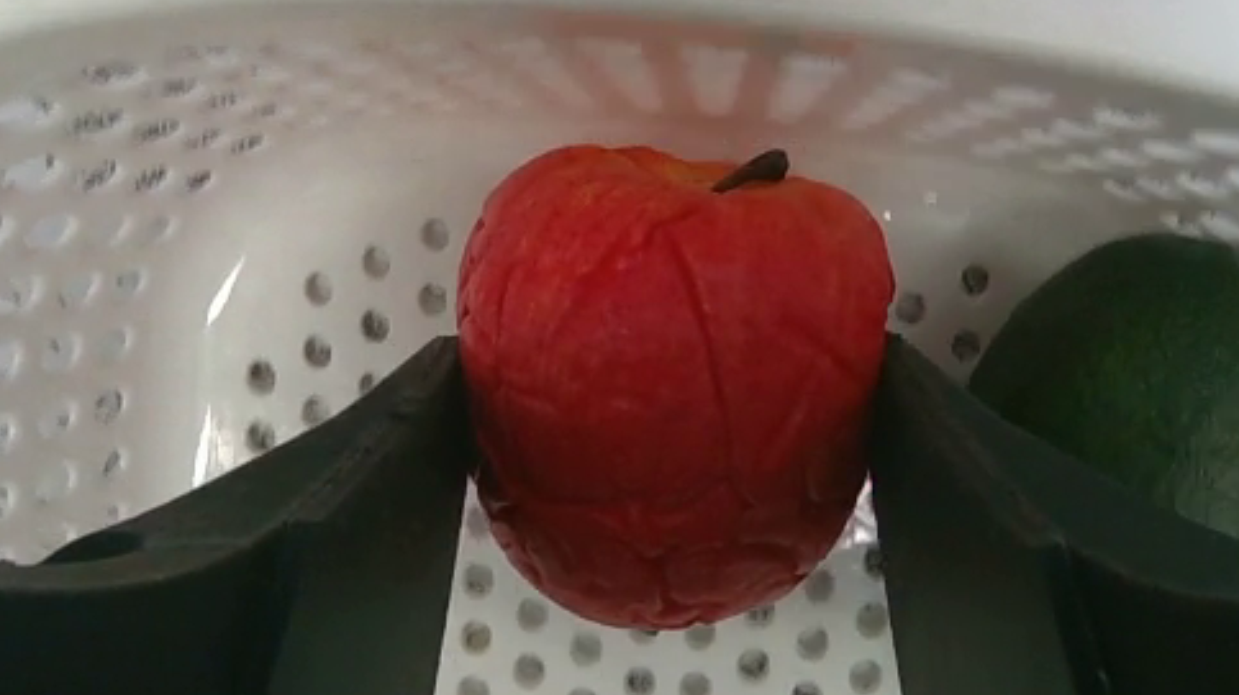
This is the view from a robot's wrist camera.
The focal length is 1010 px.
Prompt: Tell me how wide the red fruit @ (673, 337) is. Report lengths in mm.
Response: 50 millimetres, roughly.

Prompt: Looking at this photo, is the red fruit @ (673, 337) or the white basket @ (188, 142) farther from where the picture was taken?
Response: The white basket is further away.

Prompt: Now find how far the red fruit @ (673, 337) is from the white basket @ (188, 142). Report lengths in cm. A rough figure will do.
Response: They're about 8 centimetres apart.

